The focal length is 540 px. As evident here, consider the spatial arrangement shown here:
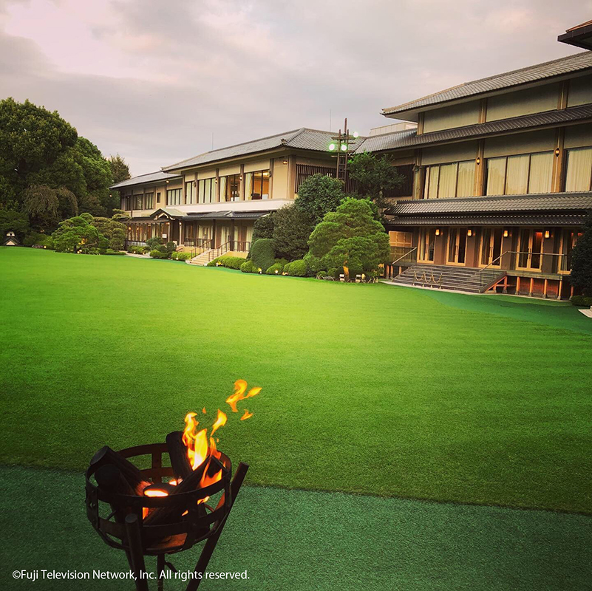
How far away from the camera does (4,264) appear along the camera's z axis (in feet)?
83.7

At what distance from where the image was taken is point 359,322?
507 inches

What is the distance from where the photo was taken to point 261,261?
32.2 m

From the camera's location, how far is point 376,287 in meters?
23.8

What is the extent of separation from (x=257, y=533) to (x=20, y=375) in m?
4.70

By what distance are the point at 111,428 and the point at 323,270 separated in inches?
920

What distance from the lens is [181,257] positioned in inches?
1732

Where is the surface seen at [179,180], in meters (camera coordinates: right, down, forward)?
(-11.46, -11.28, 52.69)

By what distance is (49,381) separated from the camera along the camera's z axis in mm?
6703

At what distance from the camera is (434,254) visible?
2844 cm

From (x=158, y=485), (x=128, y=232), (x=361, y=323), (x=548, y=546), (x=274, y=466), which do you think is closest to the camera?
(x=158, y=485)

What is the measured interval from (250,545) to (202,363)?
470 centimetres

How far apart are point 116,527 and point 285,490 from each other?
1876mm

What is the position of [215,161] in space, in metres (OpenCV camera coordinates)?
(-6.46, -10.76, 43.03)

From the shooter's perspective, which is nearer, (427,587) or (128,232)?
(427,587)

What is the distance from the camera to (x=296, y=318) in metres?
13.1

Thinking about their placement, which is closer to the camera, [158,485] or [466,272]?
[158,485]

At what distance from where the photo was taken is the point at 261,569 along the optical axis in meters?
3.17

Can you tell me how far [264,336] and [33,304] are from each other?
20.8 feet

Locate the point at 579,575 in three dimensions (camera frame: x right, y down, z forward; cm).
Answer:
(171, 169, 324)

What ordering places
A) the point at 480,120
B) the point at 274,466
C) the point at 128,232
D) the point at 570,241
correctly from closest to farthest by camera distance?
the point at 274,466 < the point at 570,241 < the point at 480,120 < the point at 128,232

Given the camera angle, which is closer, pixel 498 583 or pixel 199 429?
pixel 498 583

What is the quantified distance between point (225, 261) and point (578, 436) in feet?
107
